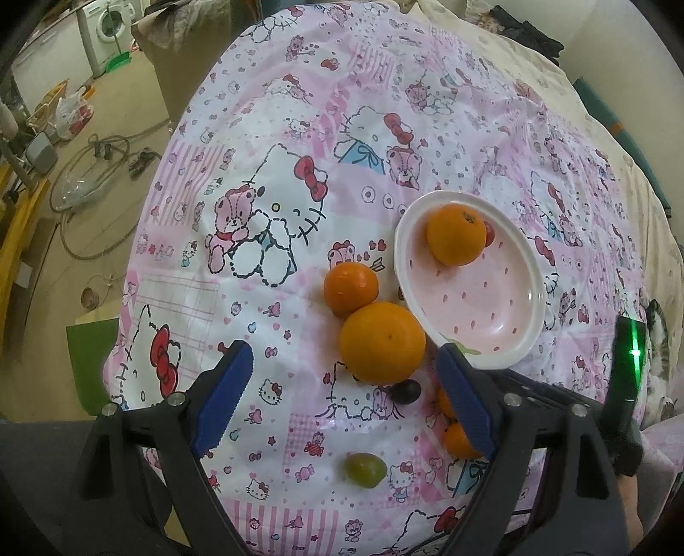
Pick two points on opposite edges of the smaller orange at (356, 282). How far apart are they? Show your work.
Real size ≈ 4.4 cm
Edge pixels: (325, 301), (373, 272)
Size in the image = √((373 − 325)² + (301 − 272)²) = 56 px
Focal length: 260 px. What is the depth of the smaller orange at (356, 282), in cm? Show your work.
Depth = focal length × real size / size in the image = 260 × 4.4 / 56 = 20.4 cm
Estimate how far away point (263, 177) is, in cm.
22.1
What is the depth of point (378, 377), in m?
0.178
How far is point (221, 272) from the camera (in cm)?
19.0
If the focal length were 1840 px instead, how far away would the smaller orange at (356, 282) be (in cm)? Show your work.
Depth = focal length × real size / size in the image = 1840 × 4.4 / 56 = 144.6 cm
